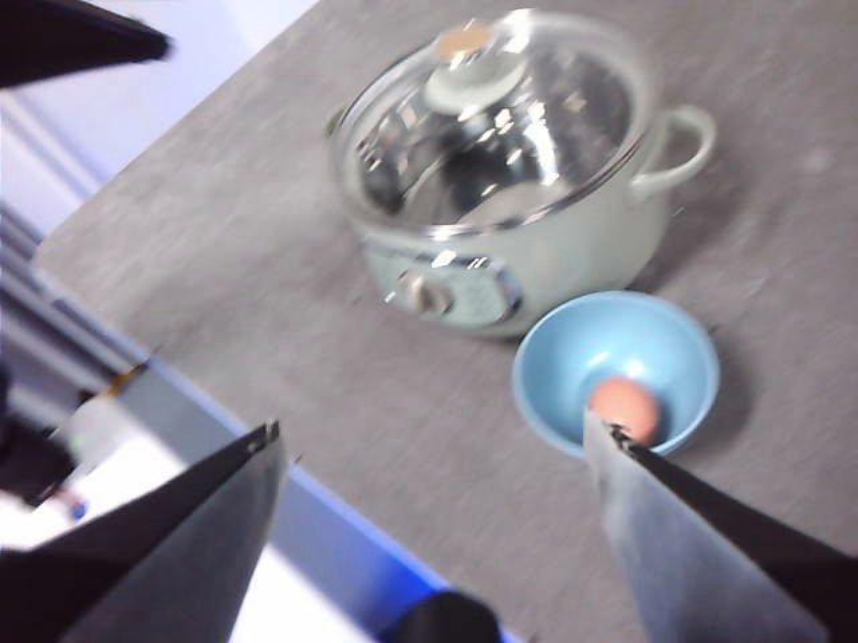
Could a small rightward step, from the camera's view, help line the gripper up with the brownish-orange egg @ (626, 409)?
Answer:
yes
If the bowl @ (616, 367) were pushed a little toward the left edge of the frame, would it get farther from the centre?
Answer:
no
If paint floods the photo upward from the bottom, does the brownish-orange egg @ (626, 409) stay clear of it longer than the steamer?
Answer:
no
